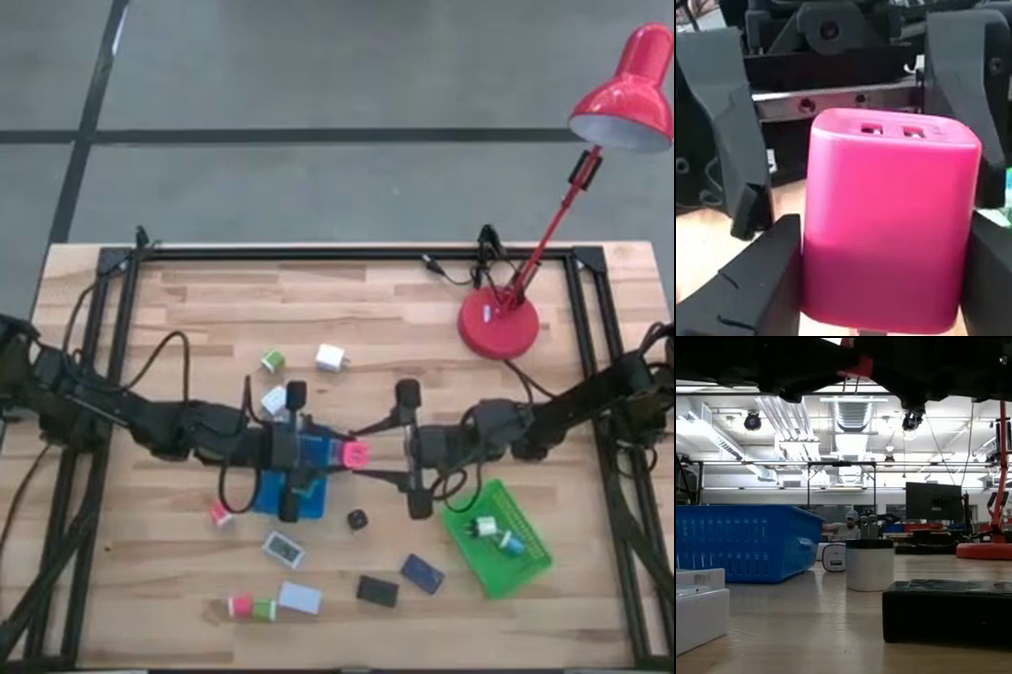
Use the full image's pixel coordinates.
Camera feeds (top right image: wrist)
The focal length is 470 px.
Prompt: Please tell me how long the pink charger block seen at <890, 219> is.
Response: Around 4.4 cm.

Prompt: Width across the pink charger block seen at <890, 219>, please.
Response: Around 3.1 cm.

